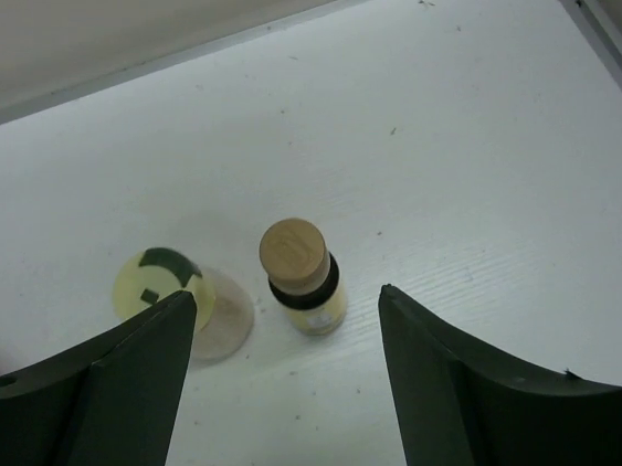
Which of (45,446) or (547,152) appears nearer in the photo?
(45,446)

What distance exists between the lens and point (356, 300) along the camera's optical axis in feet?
1.057

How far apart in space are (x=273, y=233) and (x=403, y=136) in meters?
0.218

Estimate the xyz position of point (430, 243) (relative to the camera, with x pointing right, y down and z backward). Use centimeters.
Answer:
(9.0, 0.8, -33.2)

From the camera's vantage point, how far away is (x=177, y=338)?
0.426 ft

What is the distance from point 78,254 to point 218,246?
0.118 meters

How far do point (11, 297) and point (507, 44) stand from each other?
1.548 ft

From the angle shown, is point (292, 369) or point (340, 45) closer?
point (292, 369)

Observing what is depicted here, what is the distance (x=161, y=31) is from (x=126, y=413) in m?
0.396

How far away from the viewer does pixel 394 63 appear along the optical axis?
15.31 inches

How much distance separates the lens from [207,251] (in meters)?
0.344

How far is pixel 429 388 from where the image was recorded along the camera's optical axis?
0.308ft

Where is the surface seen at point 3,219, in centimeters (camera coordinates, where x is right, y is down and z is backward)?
(-26.7, -1.2, -36.7)

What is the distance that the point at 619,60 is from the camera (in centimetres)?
38.3

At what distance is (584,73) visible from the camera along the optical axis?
371 mm

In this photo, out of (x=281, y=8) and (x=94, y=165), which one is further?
(x=281, y=8)

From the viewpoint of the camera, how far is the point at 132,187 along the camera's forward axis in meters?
0.368

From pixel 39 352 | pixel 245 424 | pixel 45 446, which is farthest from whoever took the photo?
pixel 39 352

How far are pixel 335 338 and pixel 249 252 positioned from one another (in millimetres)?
94

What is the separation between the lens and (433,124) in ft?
1.199

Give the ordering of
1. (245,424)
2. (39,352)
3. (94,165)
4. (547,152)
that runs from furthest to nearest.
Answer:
(94,165), (547,152), (39,352), (245,424)

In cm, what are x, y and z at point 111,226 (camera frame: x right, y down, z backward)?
(-16.7, -0.5, -35.7)

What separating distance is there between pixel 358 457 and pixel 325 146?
0.780 feet
